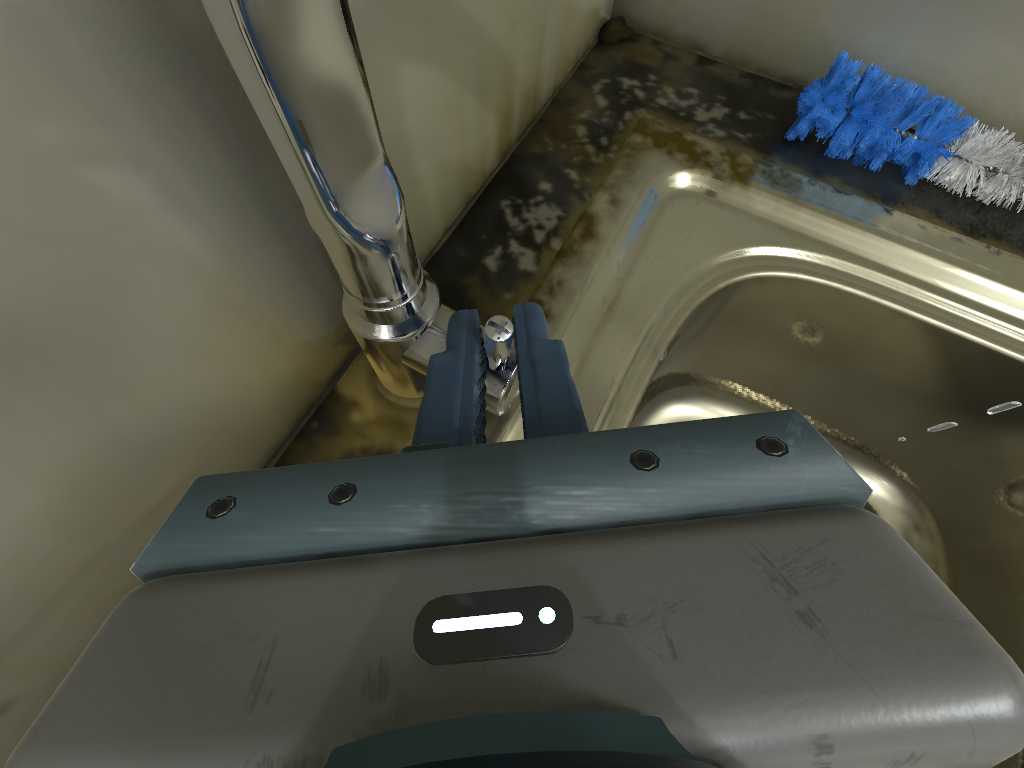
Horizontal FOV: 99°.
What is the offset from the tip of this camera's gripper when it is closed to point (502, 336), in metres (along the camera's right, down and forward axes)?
(0.002, 0.006, -0.029)

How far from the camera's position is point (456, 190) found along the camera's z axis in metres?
0.272

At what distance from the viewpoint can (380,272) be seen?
0.481 ft

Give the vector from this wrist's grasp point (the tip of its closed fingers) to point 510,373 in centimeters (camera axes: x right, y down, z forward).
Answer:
(0.5, 1.6, 1.2)

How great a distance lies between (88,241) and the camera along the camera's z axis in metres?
0.108

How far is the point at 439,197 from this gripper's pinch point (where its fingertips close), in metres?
0.135

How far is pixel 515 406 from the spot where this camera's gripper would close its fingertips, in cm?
8.2

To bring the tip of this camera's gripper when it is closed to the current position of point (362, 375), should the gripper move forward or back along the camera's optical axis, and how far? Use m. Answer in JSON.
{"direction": "forward", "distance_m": 0.081}

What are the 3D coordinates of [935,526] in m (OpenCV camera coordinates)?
(0.383, 0.129, 0.393)

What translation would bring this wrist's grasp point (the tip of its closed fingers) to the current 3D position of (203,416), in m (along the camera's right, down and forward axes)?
(-0.114, 0.033, 0.005)

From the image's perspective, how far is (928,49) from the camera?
31.1 cm

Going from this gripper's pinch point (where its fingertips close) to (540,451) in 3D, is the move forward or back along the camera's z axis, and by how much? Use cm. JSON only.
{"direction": "back", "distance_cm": 8.7}

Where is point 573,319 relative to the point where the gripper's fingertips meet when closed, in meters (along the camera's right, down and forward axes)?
(0.042, -0.019, 0.100)

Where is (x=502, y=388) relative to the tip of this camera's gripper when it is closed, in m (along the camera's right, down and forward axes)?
(0.001, 0.022, 0.013)

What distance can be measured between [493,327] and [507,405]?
68mm

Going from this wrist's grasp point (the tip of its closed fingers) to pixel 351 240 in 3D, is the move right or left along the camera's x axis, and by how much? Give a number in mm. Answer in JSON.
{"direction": "left", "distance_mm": 43}

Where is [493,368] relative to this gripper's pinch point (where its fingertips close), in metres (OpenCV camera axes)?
(-0.002, 0.014, 0.009)

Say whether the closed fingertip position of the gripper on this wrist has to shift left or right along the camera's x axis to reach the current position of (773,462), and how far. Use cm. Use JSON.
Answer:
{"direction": "right", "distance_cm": 4.6}
